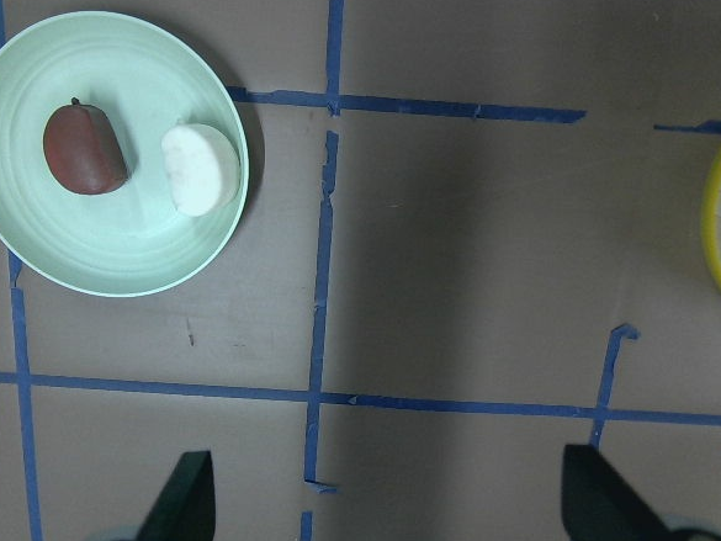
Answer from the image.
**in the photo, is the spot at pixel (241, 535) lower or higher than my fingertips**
lower

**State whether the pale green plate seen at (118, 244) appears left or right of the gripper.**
left

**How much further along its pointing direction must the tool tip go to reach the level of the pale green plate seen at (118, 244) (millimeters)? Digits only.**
286

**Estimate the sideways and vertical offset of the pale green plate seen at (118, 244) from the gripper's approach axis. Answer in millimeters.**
185 left and 37 up

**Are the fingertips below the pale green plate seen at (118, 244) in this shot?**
yes

